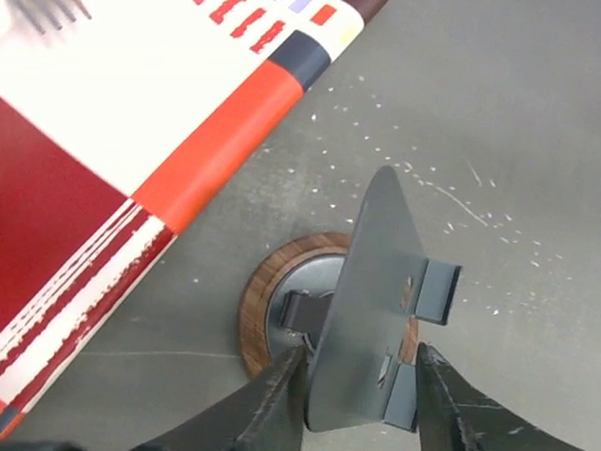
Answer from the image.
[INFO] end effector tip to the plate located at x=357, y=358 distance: 13 mm
